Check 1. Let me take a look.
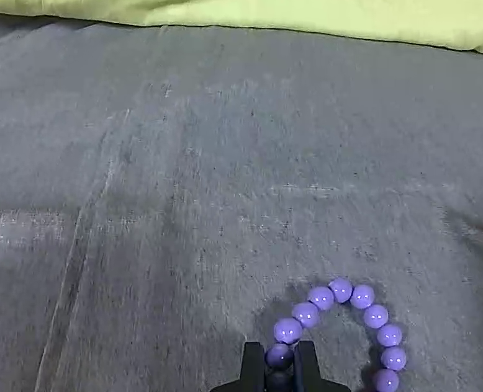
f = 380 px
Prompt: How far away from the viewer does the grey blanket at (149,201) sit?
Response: 180 millimeters

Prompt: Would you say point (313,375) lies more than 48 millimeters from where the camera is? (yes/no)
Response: yes

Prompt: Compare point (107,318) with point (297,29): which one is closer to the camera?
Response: point (107,318)

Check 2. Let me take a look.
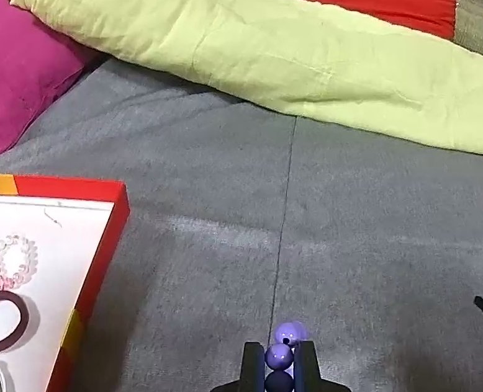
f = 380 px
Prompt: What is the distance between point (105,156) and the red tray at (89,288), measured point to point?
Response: 180 millimeters

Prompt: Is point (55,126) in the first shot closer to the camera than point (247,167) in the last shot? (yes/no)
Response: yes

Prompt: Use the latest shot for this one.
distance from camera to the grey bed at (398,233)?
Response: 308 millimeters

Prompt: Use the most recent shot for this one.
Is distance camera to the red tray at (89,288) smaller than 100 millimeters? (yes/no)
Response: no

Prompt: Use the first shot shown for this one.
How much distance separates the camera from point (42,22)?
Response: 318 millimeters

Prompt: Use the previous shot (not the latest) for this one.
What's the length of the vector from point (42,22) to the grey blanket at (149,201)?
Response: 278 millimeters

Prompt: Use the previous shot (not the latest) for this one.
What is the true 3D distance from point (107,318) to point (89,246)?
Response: 37 millimeters

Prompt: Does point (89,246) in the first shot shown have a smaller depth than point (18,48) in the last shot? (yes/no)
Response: yes

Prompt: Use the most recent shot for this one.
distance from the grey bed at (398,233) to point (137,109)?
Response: 320 millimeters

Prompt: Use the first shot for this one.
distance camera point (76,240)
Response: 166 millimeters

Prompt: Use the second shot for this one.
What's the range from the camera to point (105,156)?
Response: 368 millimeters

